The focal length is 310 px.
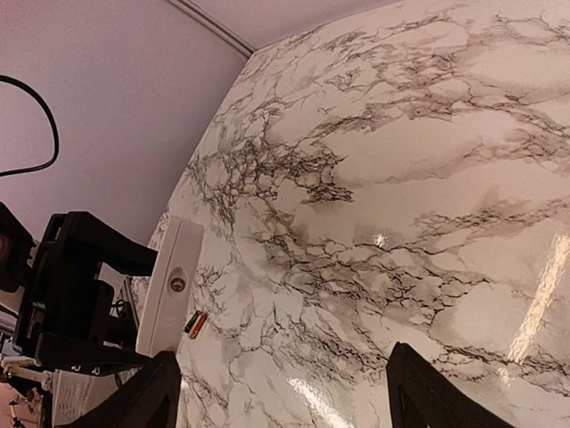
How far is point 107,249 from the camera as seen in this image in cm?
17.2

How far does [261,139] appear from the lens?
486 millimetres

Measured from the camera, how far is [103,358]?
13.9 centimetres

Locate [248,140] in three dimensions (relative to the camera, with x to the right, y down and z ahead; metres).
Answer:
(-0.050, -0.123, 0.520)

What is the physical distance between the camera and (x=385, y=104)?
306mm

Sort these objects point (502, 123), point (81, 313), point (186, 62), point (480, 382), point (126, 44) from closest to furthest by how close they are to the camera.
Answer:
1. point (480, 382)
2. point (81, 313)
3. point (502, 123)
4. point (126, 44)
5. point (186, 62)

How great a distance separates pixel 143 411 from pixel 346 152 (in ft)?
0.999

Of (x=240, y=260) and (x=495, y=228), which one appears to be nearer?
(x=495, y=228)

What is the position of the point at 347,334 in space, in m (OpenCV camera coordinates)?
(0.057, 0.100, 0.232)

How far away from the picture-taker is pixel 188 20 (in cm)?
69.9

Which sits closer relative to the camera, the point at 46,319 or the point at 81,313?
the point at 46,319

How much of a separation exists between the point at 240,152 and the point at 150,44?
44.6cm

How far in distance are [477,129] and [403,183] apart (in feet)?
0.267

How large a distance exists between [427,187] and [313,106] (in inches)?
9.12

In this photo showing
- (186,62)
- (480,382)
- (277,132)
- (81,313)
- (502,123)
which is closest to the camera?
(480,382)

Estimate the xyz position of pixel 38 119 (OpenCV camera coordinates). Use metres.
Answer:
(-0.580, -0.224, 0.564)

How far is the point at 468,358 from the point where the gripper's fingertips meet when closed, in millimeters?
141

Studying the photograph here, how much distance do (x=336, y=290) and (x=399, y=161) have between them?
129 millimetres

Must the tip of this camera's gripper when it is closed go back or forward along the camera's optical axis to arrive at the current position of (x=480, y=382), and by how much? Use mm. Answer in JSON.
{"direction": "forward", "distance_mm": 48}

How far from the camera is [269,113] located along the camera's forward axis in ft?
1.657

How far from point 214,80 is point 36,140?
1.627ft

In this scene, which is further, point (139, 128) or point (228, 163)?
point (139, 128)

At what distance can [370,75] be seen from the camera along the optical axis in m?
0.345

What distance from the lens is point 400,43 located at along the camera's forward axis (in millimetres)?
324

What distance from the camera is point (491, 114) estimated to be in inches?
8.05

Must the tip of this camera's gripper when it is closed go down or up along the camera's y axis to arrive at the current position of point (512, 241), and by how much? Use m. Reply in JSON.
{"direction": "up", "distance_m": 0.032}

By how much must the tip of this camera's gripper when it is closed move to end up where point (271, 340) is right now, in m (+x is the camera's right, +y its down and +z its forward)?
(-0.009, 0.078, 0.198)
